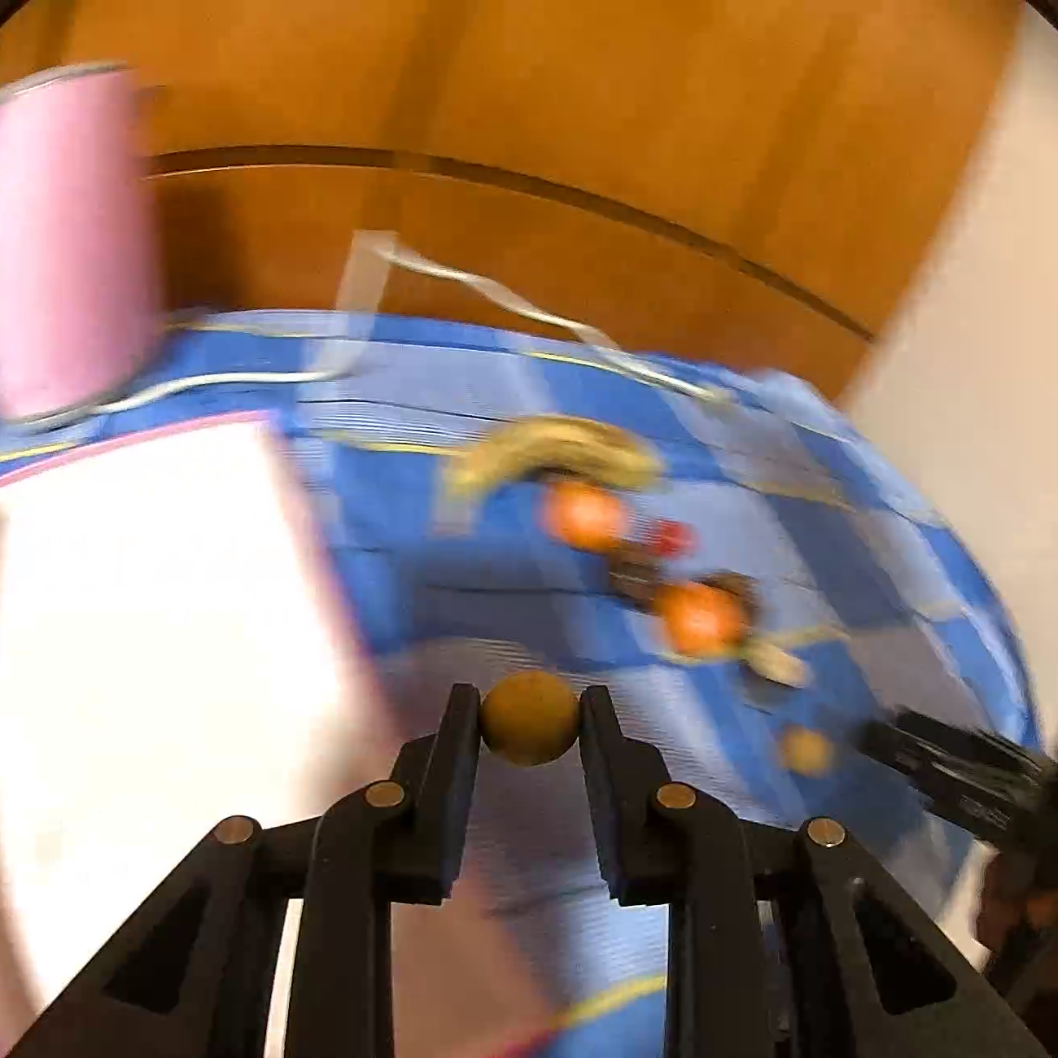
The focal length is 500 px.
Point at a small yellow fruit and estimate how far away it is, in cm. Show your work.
Location: (531, 719)
Endpoints: (528, 670), (532, 766)
Size in pixels = √((532 − 528)² + (766 − 670)²) = 96 px
Real size ≈ 2.2 cm
Depth = focal length × real size ÷ size in pixels = 500 × 2.2 ÷ 96 = 11.5 cm
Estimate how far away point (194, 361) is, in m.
0.29
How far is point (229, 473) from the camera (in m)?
0.23
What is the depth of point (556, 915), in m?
0.14
